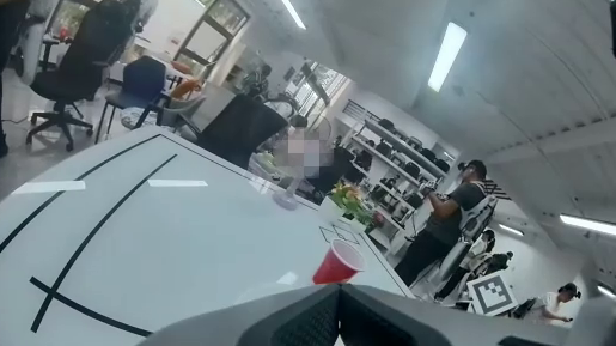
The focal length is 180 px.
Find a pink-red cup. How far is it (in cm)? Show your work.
Position in the image: (337, 262)
Endpoints: (323, 258), (354, 275)
Apparent size = sqrt((354 - 323)^2 + (275 - 258)^2) = 35 px
Physical size ≈ 5.5 cm
Depth = focal length * physical size / apparent size = 180 * 5.5 / 35 = 28.3 cm
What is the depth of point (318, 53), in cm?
358.1
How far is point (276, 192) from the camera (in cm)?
48.3
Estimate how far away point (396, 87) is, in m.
3.162
